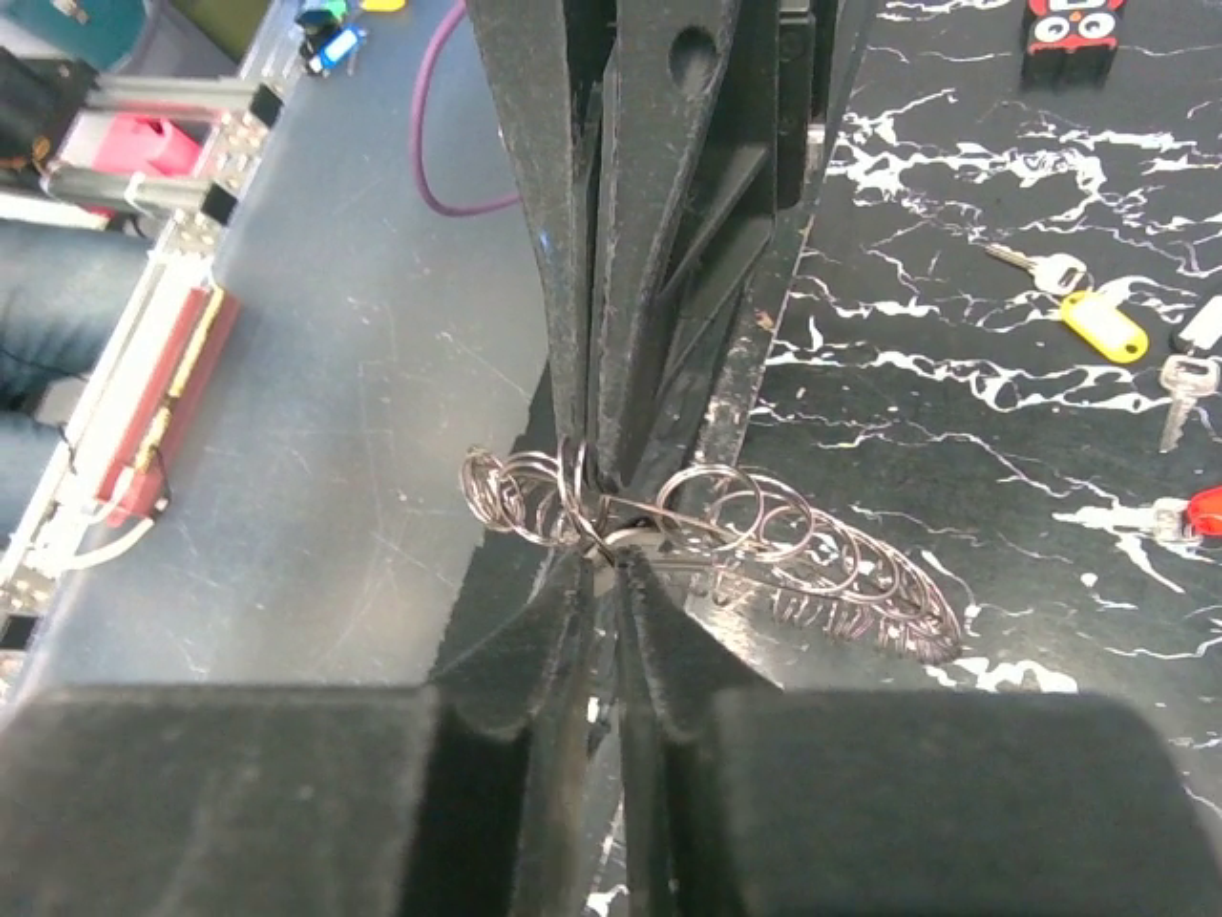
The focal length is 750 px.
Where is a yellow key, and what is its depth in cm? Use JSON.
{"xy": [1093, 314], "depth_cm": 40.7}
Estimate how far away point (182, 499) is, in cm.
61.8
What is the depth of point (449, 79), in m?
0.65
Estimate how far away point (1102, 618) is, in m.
0.37
